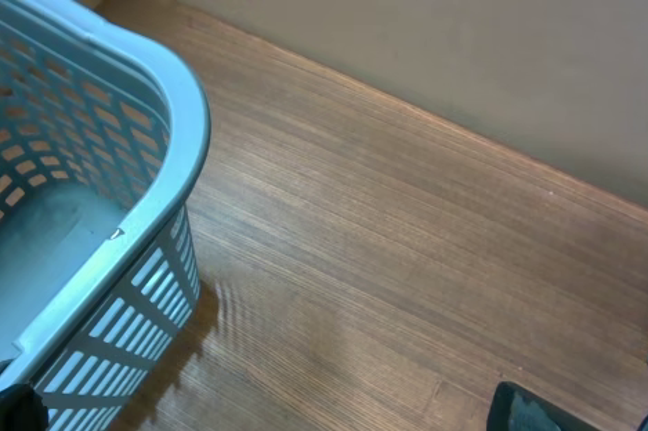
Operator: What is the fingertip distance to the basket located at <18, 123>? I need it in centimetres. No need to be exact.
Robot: 42
